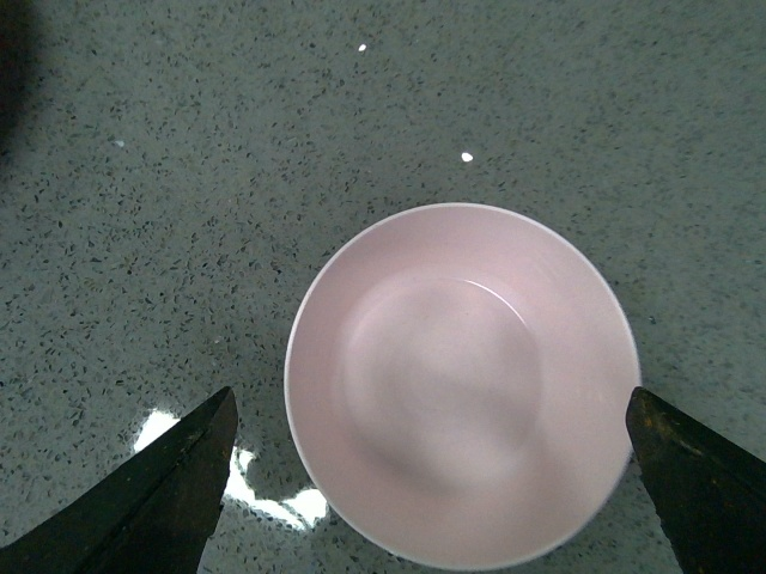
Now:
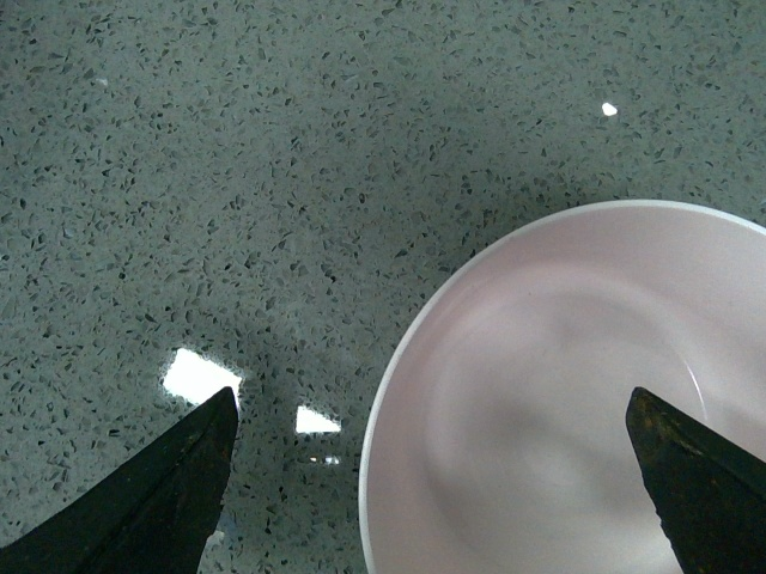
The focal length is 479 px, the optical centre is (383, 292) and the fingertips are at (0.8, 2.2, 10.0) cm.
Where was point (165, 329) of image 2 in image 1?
[159, 308]
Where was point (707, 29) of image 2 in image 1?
[530, 106]
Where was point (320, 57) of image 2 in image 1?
[270, 126]
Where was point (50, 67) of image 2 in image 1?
[84, 134]
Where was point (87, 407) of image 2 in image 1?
[100, 364]
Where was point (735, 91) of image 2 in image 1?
[550, 144]
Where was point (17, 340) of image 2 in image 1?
[51, 318]
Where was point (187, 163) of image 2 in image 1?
[177, 195]
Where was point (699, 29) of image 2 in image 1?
[524, 106]
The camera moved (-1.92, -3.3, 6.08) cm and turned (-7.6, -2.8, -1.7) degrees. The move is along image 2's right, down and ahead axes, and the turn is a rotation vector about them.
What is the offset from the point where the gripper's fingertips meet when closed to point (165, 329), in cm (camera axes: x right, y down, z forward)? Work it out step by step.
Match in image 1: (159, 308)
Lens distortion: small
Without the rotation = (159, 308) rotated by (7.6, 2.8, 1.7) degrees = (186, 238)
Shift in y = 238 - 329 = -91 px
Pixels from centre = 238 - 292 = -54 px
Depth = (focal length * move down - pixels from centre * move ahead) / shift = (479 * (-3.3) - (-54) * 6.08) / (-91) = (-1580.7 - (-328.32)) / (-91) = -1252.38 / (-91) = 13.8 cm
Right of the camera = (x - centre x) * depth / focal length = (165 - 383) * 13.8 / 479 = -6.3 cm
Down from the camera = (y - centre y) * depth / focal length = (329 - 292) * 13.8 / 479 = 1.1 cm
Offset = (right, down, depth) - fingertips = (-6.3, 1.1, 13.8) - (0.8, 2.2, 10.0) = (-7.1, -1.1, 3.8) cm
Between the fingers? no
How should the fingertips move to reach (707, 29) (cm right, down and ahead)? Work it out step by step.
Match in image 1: (530, 106)
Lens distortion: small
Without the rotation = (530, 106) rotated by (7.6, 2.8, 1.7) degrees = (573, 30)
Shift in x = 573 - 707 = -134 px
Pixels from centre = 573 - 383 = 190 px
Depth = (focal length * move right - pixels from centre * move ahead) / shift = (479 * (-1.92) - 190 * 6.08) / (-134) = (-919.68 - 1155.2) / (-134) = -2074.88 / (-134) = 15.5 cm
Right of the camera: about 10.6 cm
Down from the camera: about -8.7 cm
Offset = (right, down, depth) - fingertips = (10.6, -8.7, 15.5) - (0.8, 2.2, 10.0) = (9.8, -10.9, 5.5) cm
Between the fingers? no
